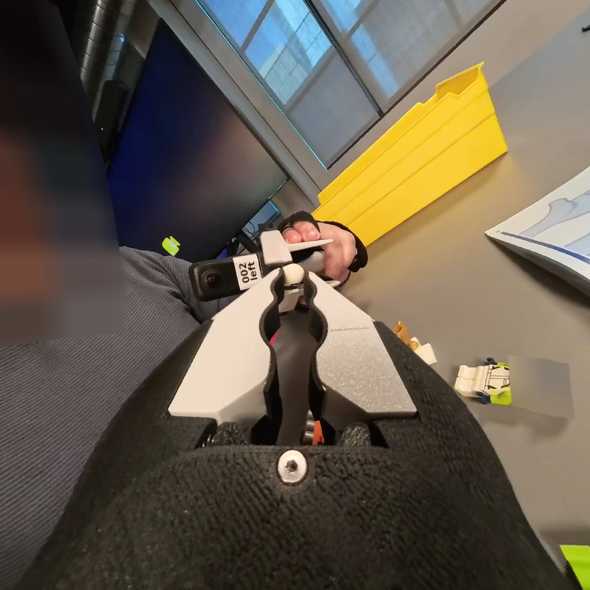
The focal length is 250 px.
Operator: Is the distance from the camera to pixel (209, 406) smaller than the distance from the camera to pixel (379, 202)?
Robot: yes
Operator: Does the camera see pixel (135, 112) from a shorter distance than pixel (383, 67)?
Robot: yes
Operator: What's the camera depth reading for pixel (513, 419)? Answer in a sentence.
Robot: From the lens, pixel (513, 419) is about 4.6 inches away.
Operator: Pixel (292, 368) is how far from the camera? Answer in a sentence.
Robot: The range from the camera to pixel (292, 368) is 11.8 inches.
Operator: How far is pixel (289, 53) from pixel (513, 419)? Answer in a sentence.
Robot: A straight line from pixel (289, 53) to pixel (513, 419) would be 127.2 inches long.
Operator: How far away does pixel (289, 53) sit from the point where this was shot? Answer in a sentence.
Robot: Looking through the camera, pixel (289, 53) is about 92.1 inches away.
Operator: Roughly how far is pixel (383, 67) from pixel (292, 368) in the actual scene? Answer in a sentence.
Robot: In the real scene, pixel (383, 67) and pixel (292, 368) are separated by 118.1 inches, point to point.
